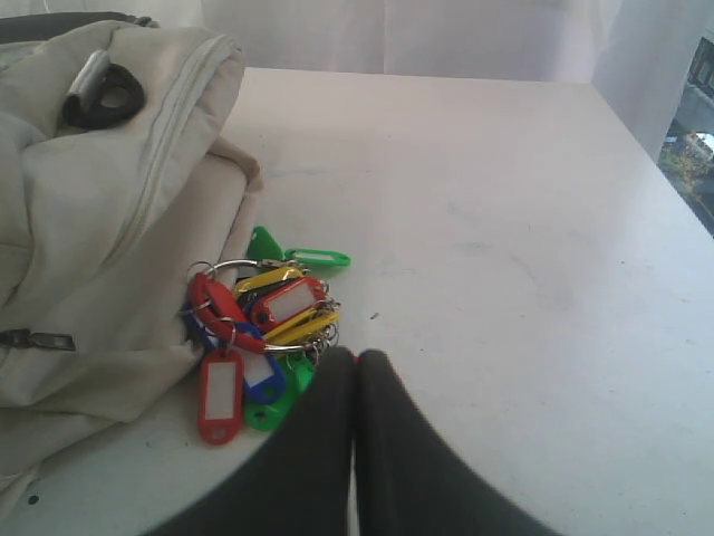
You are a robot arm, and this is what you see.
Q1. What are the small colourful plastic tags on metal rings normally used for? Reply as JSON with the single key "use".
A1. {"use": "labelling keys so they can be told apart"}

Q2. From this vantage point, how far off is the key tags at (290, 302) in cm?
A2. around 33.5 cm

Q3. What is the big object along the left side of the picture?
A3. It is a light beige fabric bag with zips.

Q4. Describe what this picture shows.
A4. A beige fabric bag and a bunch of red, blue, green and yellow key tags lie on a pale tabletop, with dark gripper fingers reaching in from the bottom.

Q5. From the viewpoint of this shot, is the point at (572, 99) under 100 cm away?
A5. yep

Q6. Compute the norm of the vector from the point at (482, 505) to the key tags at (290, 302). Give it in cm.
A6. around 27.5 cm

